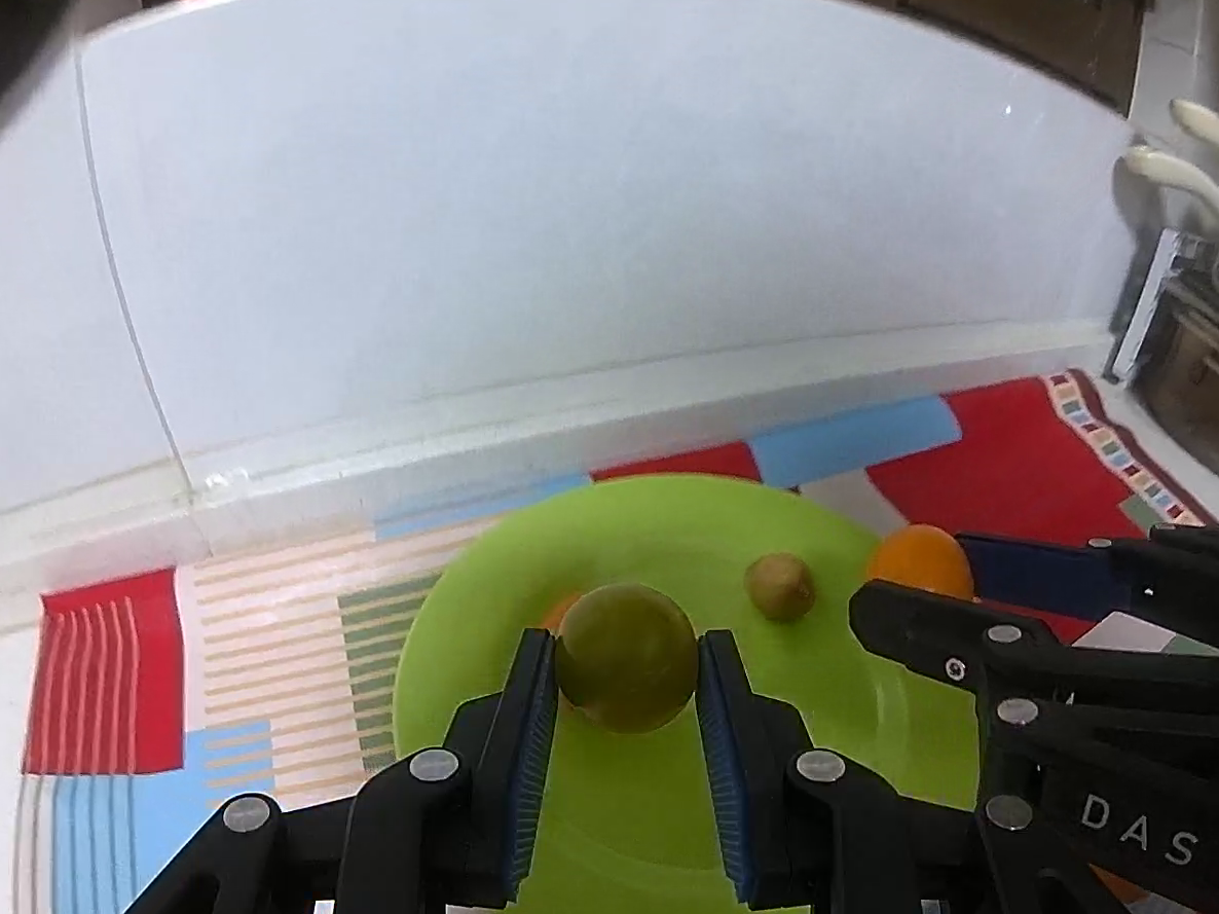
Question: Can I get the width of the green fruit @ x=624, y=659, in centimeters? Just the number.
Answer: 2.5

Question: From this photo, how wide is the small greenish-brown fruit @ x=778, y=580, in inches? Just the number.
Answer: 1.0

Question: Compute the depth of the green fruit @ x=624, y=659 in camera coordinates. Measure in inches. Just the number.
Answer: 4.1

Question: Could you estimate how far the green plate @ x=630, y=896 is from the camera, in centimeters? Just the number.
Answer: 16.0

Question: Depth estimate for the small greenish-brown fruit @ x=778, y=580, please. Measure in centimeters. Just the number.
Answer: 24.3

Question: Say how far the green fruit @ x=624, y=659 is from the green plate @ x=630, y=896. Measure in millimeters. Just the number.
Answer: 108

